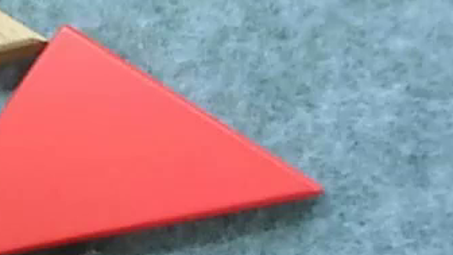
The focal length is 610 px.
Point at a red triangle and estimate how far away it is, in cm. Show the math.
Location: (93, 153)
Endpoints: (69, 27), (109, 234)
Apparent size = √((109 - 69)² + (234 - 27)²) = 211 px
Real size ≈ 4.7 cm
Depth = focal length × real size / apparent size = 610 × 4.7 / 211 = 13.6 cm
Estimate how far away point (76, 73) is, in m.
0.14
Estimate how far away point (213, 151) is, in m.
0.13
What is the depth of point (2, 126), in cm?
13.6
